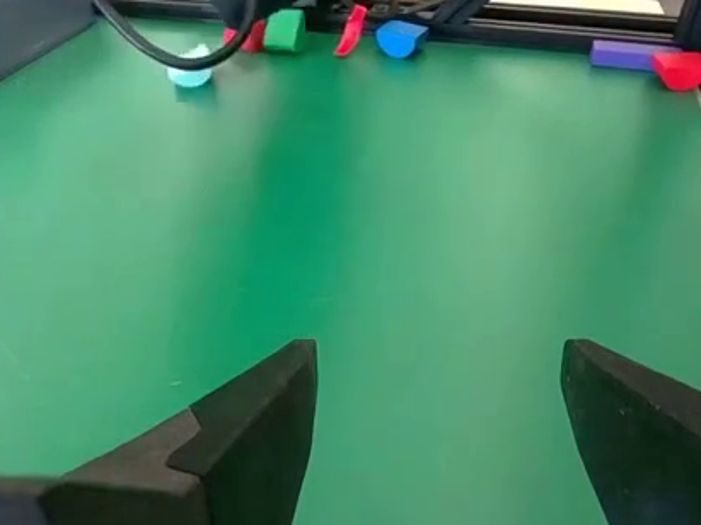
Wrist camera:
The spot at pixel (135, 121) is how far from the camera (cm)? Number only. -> 42.5
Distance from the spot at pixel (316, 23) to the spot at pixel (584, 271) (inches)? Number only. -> 15.1
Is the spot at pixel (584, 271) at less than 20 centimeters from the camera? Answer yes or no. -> no
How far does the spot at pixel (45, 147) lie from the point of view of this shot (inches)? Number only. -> 15.8
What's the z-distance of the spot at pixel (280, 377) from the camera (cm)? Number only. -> 8.7
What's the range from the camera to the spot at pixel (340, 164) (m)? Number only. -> 0.369
